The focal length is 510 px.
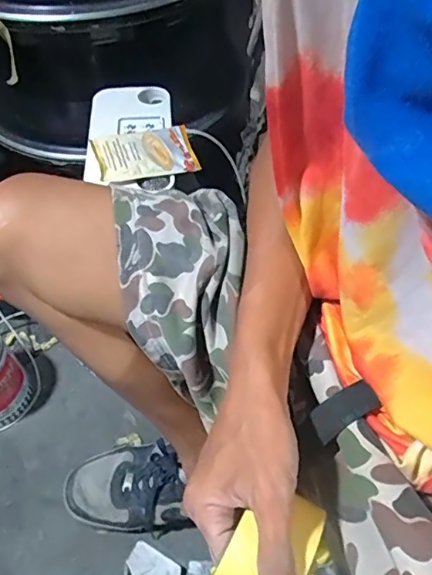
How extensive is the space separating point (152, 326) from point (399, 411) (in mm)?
208

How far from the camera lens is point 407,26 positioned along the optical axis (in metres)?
0.18

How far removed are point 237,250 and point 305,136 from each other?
0.447 ft

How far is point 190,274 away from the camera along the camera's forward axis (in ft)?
1.45

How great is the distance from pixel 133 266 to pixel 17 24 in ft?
1.27

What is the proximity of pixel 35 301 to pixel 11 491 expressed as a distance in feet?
1.26

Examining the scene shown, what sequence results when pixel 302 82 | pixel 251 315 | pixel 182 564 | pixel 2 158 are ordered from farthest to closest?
pixel 2 158 > pixel 182 564 > pixel 251 315 > pixel 302 82

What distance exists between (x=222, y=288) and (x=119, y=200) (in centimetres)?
11.7

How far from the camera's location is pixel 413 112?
0.655ft

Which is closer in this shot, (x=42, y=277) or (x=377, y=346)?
(x=377, y=346)

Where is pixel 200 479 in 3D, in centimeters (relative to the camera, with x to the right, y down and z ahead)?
(-1.0, 12.4, 33.9)

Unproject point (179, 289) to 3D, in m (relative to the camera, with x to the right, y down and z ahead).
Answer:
(-0.032, 0.002, 0.442)

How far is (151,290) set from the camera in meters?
0.44

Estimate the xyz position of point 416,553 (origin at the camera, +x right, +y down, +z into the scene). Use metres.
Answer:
(0.114, 0.152, 0.307)

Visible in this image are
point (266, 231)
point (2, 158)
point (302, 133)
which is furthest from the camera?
point (2, 158)

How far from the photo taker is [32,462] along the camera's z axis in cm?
71.3

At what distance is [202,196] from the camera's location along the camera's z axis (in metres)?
0.50

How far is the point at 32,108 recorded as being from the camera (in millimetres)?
788

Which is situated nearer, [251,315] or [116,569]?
[251,315]

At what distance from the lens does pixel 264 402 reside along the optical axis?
342 millimetres

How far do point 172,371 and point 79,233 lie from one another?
0.17 meters

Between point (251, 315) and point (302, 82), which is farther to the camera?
point (251, 315)

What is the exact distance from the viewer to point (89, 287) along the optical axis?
44.4 cm
